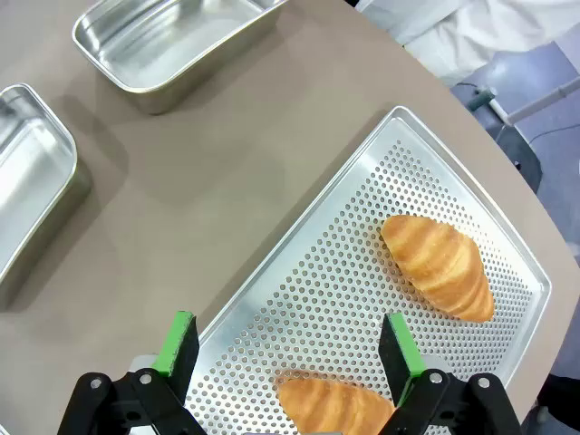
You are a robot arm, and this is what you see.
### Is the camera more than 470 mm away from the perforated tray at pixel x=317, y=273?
No

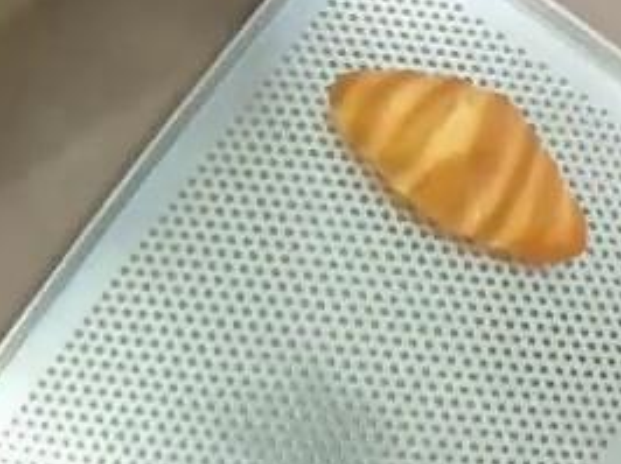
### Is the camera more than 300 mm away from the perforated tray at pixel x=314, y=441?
Yes

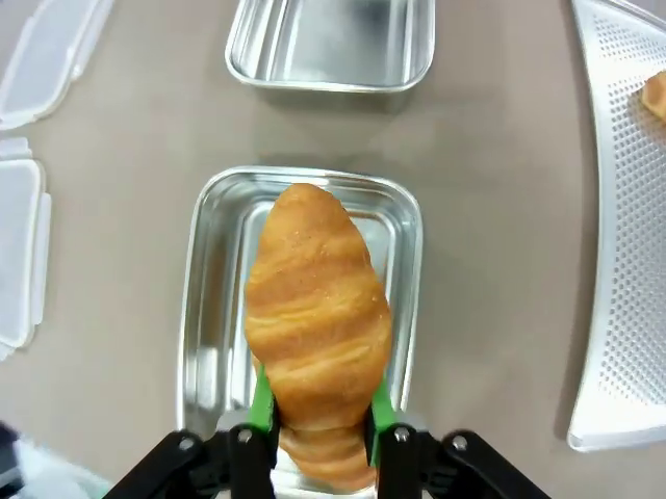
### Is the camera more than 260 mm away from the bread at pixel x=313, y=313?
No

